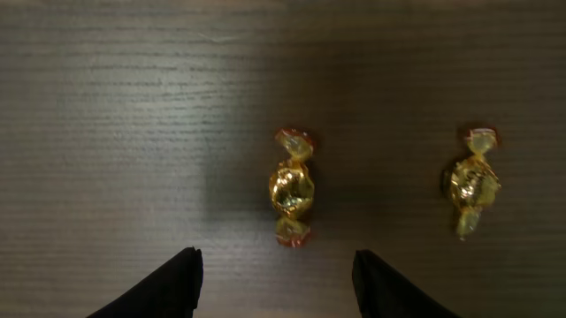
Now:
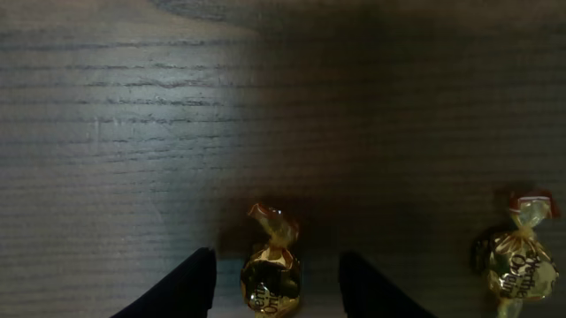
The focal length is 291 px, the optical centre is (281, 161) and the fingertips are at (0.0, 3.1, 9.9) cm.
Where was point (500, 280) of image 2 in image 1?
[460, 191]
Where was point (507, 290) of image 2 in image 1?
[464, 198]
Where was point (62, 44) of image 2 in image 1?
[146, 11]
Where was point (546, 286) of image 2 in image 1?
[490, 193]
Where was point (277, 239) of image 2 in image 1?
[297, 155]
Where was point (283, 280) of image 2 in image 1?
[300, 185]
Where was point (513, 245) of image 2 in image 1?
[468, 164]
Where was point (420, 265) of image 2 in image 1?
[402, 187]
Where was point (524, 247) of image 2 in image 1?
[476, 166]
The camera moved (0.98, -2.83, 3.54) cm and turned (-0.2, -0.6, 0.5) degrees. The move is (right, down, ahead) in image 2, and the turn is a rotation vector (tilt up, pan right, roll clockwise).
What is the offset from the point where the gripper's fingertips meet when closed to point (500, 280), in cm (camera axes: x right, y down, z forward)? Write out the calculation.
Match in image 1: (460, 191)
Lens distortion: small
Corrected for the turn = (460, 191) rotated by (0.2, 0.6, -0.5) degrees = (464, 189)
Shift in y = 189 − 280 = -91 px
Pixels from centre = 189 − 161 = 28 px
Depth = (focal length × move down − pixels from centre × move ahead) / shift = (291 × (-2.83) − 28 × 3.54) / (-91) = (-823.53 − 99.12) / (-91) = -922.65 / (-91) = 10.1 cm
Right of the camera = (x − centre x) × depth / focal length = (500 − 281) × 10.1 / 291 = 7.6 cm
Down from the camera = (y − centre y) × depth / focal length = (280 − 161) × 10.1 / 291 = 4.1 cm
Offset = (right, down, depth) − fingertips = (7.6, 4.1, 10.1) − (0.0, 3.1, 9.9) = (7.6, 1.0, 0.2) cm
Between the fingers? no
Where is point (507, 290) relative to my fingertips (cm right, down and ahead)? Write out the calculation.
Match in image 1: (464, 198)
Lens distortion: small
Corrected for the turn = (464, 198) rotated by (0.2, 0.6, -0.5) degrees = (469, 196)
Shift in y = 196 − 290 = -94 px
Pixels from centre = 196 − 161 = 35 px
Depth = (focal length × move down − pixels from centre × move ahead) / shift = (291 × (-2.83) − 35 × 3.54) / (-94) = (-823.53 − 123.9) / (-94) = -947.43 / (-94) = 10.1 cm
Right of the camera = (x − centre x) × depth / focal length = (507 − 281) × 10.1 / 291 = 7.8 cm
Down from the camera = (y − centre y) × depth / focal length = (290 − 161) × 10.1 / 291 = 4.5 cm
Offset = (right, down, depth) − fingertips = (7.8, 4.5, 10.1) − (0.0, 3.1, 9.9) = (7.8, 1.4, 0.2) cm
Between the fingers? no
